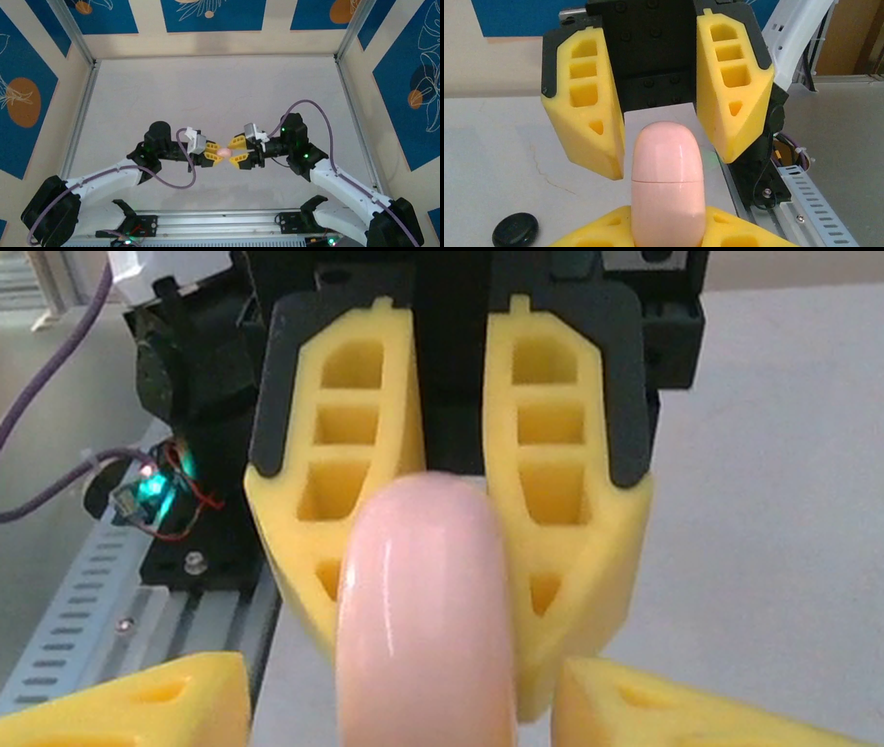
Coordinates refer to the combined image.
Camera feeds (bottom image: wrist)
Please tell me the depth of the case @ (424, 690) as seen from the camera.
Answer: 7.5 centimetres.
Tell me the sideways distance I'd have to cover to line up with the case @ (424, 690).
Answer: 0.2 centimetres to the right.
